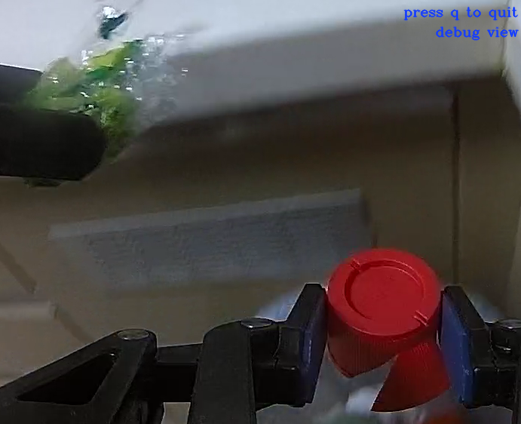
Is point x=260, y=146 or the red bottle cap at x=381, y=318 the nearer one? red bottle cap at x=381, y=318
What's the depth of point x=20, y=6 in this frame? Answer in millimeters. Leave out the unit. 347
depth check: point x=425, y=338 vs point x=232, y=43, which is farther point x=232, y=43
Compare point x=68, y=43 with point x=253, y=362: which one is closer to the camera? point x=253, y=362
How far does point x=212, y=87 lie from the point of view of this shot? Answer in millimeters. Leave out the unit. 257
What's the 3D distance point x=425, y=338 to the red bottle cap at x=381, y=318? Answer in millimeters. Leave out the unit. 11
